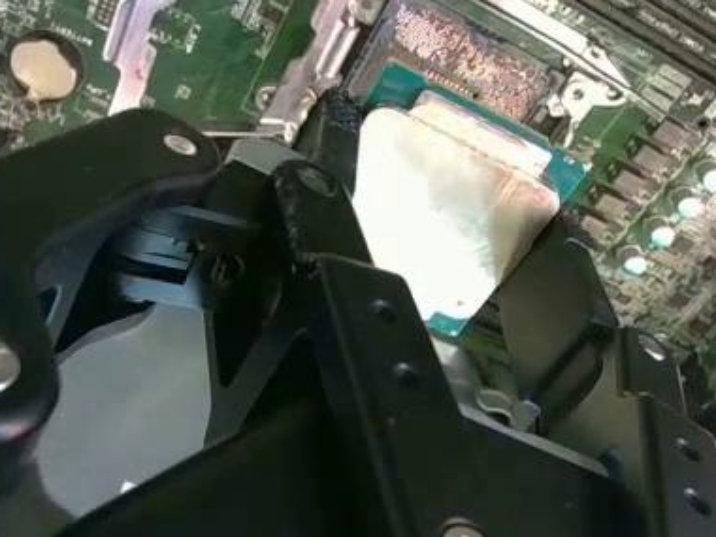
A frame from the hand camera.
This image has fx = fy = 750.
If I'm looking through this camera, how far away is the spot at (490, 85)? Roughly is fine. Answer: Approx. 23 centimetres.
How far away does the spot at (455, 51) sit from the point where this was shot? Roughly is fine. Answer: Approx. 22 centimetres.
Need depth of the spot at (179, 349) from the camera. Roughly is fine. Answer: Approx. 24 centimetres.
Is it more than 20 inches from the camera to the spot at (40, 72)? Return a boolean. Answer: False
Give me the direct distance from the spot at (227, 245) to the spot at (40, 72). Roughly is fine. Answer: Approx. 16 centimetres.
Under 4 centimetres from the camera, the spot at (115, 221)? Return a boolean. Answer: False
